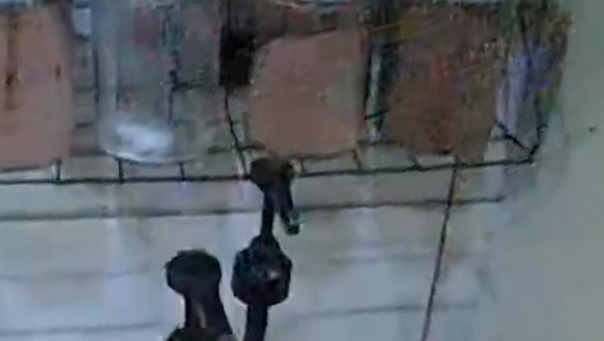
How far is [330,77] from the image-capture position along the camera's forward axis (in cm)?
69.1

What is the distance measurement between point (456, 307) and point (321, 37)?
1.188 feet

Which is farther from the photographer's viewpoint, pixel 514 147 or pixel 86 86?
pixel 514 147

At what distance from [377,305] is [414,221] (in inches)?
4.39

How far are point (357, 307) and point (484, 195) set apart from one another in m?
0.184

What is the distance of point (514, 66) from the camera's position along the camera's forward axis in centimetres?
77.9

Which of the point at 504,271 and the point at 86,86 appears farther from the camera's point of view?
the point at 504,271

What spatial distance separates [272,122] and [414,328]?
0.345 meters

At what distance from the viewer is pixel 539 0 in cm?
74.6

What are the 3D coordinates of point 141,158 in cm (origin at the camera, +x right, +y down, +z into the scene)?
(-11.8, -0.9, 65.7)

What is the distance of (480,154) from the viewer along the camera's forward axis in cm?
83.1

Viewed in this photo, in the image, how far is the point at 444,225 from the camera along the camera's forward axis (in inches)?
34.51

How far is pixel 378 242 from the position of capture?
35.07 inches

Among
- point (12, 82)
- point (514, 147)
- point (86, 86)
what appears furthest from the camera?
point (514, 147)

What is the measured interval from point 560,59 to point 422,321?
1.055 ft

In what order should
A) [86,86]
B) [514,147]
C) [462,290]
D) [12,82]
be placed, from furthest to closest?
[462,290] → [514,147] → [86,86] → [12,82]

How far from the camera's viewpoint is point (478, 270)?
0.892 meters

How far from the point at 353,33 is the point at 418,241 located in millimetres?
277

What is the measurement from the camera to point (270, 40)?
689 mm

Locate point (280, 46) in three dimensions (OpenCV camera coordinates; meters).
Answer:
(-0.016, -0.095, 0.690)

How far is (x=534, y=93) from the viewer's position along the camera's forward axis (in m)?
0.776

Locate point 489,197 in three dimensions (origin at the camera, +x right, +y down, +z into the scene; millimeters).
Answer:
(172, 24, 845)

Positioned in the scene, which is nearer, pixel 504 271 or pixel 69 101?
pixel 69 101
